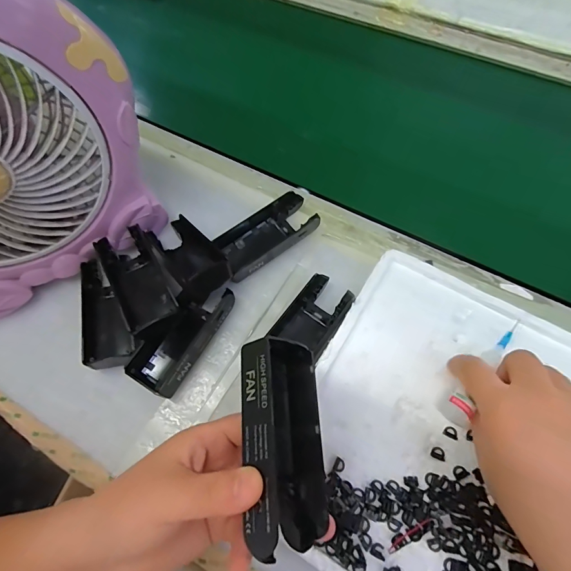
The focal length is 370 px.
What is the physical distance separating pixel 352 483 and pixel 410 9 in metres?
0.611

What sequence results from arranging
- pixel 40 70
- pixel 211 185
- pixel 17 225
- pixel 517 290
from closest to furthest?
pixel 40 70
pixel 17 225
pixel 517 290
pixel 211 185

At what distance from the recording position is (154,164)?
1.373 feet

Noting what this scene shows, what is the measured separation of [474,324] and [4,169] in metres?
0.394

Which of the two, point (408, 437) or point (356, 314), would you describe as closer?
point (408, 437)

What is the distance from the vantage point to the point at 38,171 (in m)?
0.363

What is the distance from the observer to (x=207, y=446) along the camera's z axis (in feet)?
0.734

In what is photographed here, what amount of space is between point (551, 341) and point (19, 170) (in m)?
0.494

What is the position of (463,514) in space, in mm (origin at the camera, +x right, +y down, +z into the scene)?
(129, 165, 264)

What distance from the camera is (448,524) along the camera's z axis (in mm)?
253

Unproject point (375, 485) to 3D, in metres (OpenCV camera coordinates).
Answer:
(0.068, 0.151, 0.275)

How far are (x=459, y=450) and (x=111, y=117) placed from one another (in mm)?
374

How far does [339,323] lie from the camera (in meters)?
0.319

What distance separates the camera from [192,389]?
1.066 feet

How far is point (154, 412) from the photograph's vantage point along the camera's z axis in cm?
32.3

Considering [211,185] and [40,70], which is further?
[211,185]

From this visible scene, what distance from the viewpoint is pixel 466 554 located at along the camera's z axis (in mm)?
255

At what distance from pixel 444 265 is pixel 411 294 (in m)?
0.064

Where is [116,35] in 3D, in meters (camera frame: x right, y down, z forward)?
(-0.300, -0.444, 0.647)

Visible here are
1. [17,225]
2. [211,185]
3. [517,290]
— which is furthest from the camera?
[211,185]

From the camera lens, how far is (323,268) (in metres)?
0.367

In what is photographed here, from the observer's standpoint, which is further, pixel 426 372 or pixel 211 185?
pixel 211 185

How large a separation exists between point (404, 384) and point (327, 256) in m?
0.143
